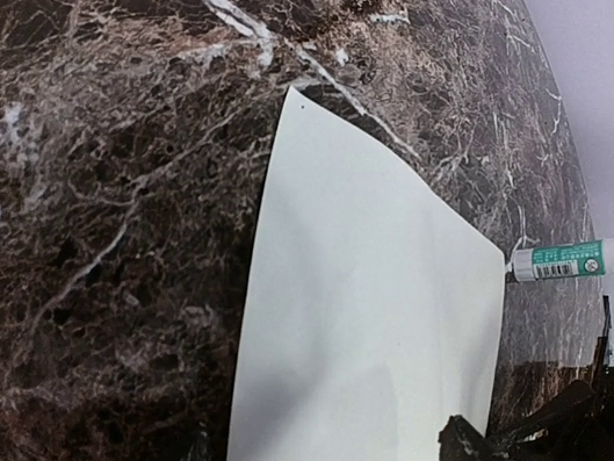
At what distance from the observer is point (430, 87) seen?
20.4 cm

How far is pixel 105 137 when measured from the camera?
90 mm

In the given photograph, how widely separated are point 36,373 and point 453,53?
27.4 centimetres

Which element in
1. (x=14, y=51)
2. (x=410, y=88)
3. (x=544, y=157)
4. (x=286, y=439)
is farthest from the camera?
(x=544, y=157)

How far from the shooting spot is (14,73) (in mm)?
74

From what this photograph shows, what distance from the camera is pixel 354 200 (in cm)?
14.8

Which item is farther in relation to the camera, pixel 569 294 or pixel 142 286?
pixel 569 294

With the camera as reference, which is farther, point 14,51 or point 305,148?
point 305,148

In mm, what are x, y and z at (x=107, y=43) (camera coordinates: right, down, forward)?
(-55, -51, 92)

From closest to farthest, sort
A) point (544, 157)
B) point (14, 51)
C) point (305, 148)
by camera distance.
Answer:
point (14, 51) → point (305, 148) → point (544, 157)

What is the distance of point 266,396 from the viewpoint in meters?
0.111

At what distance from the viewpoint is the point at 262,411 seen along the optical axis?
10.9 centimetres

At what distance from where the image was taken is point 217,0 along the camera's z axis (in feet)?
0.386

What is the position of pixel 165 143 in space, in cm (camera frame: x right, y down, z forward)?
(-3.8, -2.3, 10.2)

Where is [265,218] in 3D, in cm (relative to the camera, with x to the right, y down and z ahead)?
(-1.3, -0.4, 12.0)

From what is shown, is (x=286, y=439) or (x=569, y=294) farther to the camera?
(x=569, y=294)

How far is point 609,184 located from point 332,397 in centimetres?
69.1

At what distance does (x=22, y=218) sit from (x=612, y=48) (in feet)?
2.472

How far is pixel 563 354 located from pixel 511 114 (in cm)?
24.8

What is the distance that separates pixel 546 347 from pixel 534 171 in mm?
161

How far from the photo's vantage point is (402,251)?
163 millimetres

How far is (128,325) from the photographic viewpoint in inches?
3.49

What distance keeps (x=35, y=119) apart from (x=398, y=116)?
14.9cm
